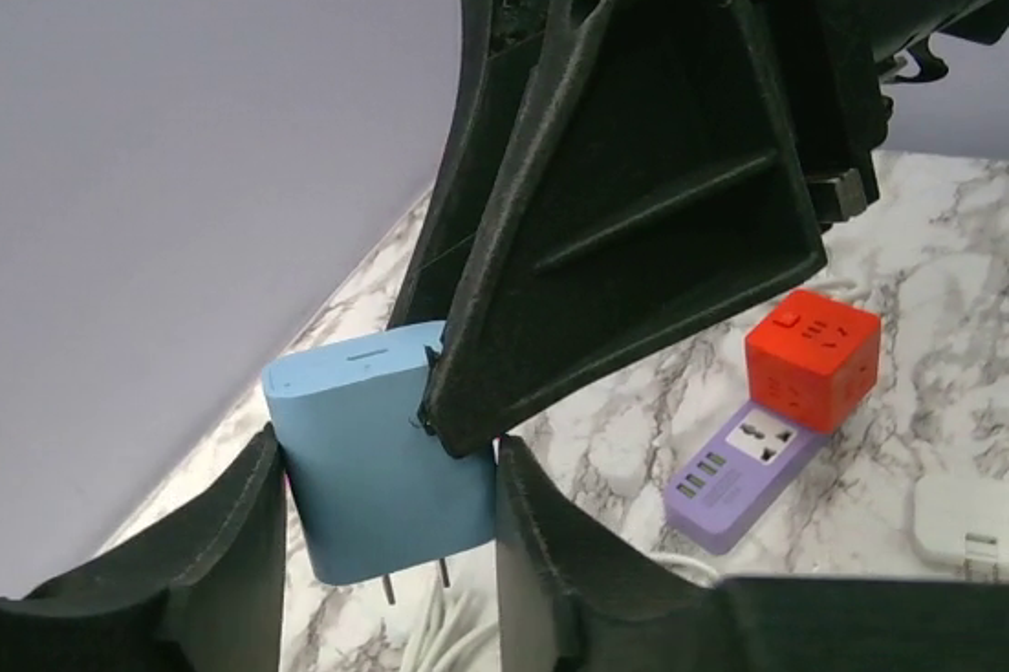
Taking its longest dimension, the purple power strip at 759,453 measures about 10.3 cm.
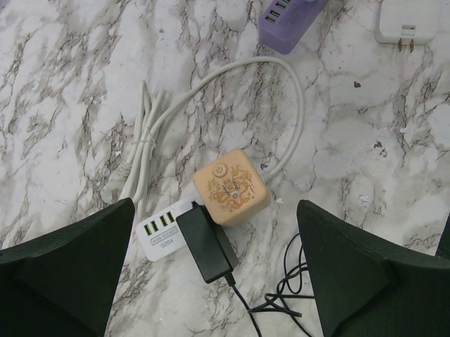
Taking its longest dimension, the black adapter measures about 7.0 cm.
